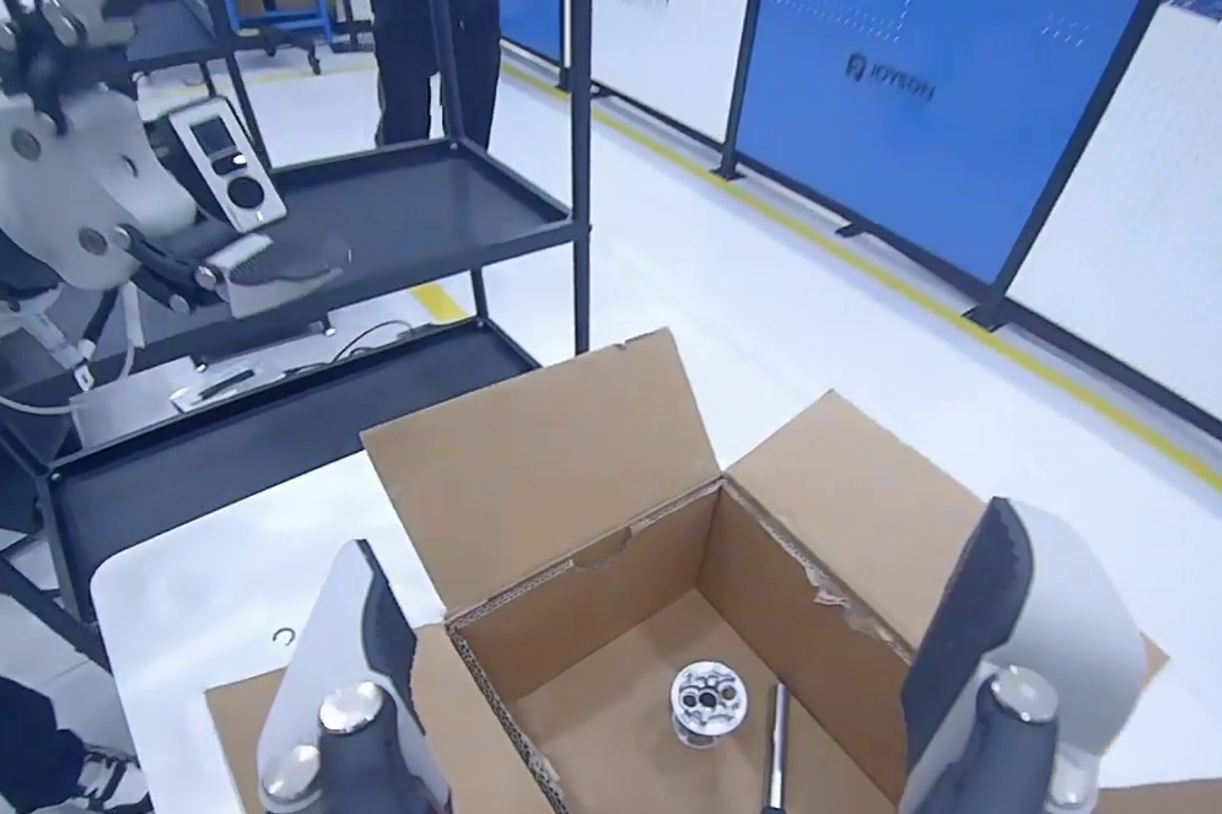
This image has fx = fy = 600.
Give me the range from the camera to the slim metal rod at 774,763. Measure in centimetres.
It's 46.0 cm away.
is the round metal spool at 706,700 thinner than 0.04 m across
No.
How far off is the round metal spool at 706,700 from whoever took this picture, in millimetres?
The round metal spool at 706,700 sits about 442 mm away.
